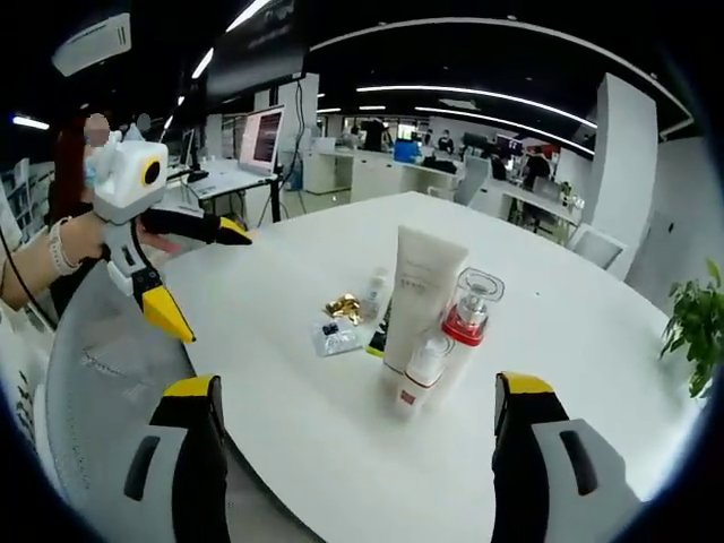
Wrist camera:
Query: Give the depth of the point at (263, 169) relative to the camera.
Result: roughly 27.6 in
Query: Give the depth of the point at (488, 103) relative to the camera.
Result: roughly 151.3 in
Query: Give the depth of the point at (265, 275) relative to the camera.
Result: roughly 17.8 in
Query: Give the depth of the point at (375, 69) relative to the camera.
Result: roughly 137.8 in
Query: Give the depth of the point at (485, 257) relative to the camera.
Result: roughly 23.2 in
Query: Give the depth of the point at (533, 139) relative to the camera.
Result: roughly 147.3 in
